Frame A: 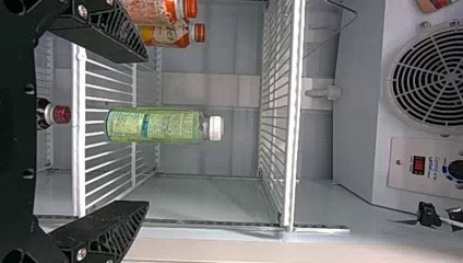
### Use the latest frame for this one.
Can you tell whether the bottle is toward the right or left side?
Left

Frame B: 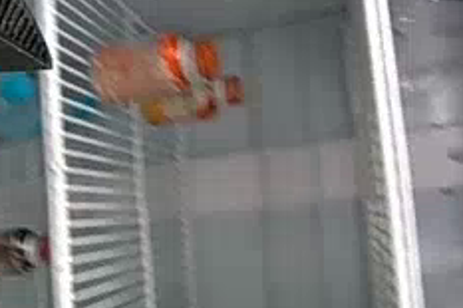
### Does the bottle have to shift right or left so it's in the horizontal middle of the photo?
Right

